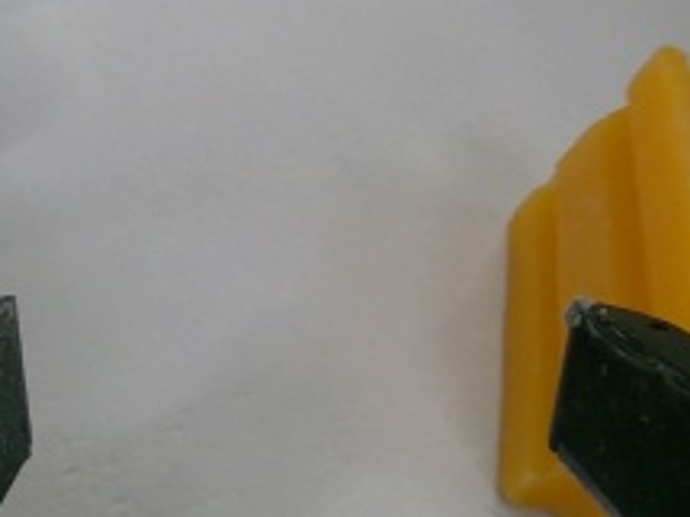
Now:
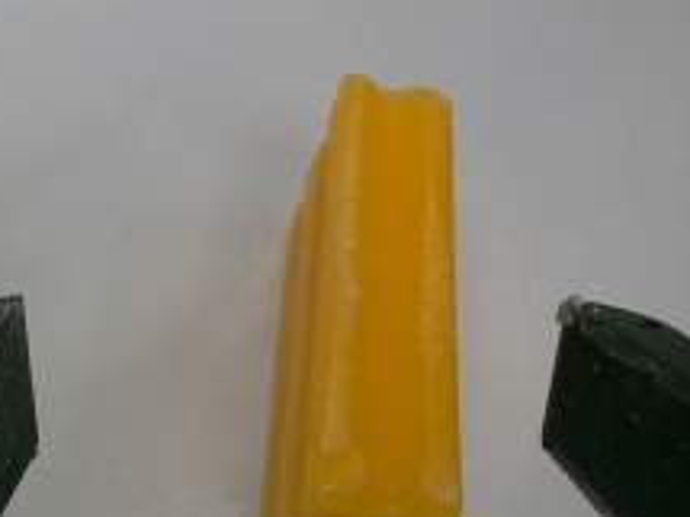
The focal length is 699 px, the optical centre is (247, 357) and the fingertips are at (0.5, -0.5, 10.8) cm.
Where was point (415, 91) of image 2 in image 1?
out of view
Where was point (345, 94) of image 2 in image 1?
[659, 67]
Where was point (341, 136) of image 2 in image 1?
[662, 100]
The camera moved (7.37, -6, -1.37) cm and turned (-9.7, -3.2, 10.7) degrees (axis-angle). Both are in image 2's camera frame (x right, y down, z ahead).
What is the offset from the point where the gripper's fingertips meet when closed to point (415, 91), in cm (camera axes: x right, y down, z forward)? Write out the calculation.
In image 1: out of view, so can't triangulate
Depth ≈ 17.3 cm
Right of the camera = (x - centre x) · depth / focal length = (415 - 247) · 17.3 / 699 = 4.2 cm
Down from the camera = (y - centre y) · depth / focal length = (91 - 357) · 17.3 / 699 = -6.6 cm
Offset = (right, down, depth) - fingertips = (4.2, -6.6, 17.3) - (0.5, -0.5, 10.8) = (3.7, -6.1, 6.5) cm
Between the fingers? no
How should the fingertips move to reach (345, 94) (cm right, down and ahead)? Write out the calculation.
In image 1: (659, 67)
Lens distortion: small
With the camera's turn undone = (659, 67) rotated by (9.7, 3.2, -10.7) degrees = (678, -187)
Shift in x = 678 - 345 = 333 px
Pixels from centre = 678 - 247 = 431 px
Depth = (focal length · move right - pixels from centre · move ahead) / shift = (699 · 7.37 - 431 · (-1.37)) / 333 = (5151.63 - (-590.47)) / 333 = 5742.1 / 333 = 17.2 cm
Right of the camera = (x - centre x) · depth / focal length = (345 - 247) · 17.2 / 699 = 2.4 cm
Down from the camera = (y - centre y) · depth / focal length = (94 - 357) · 17.2 / 699 = -6.5 cm
Offset = (right, down, depth) - fingertips = (2.4, -6.5, 17.2) - (0.5, -0.5, 10.8) = (1.9, -6.0, 6.4) cm
Between the fingers? no
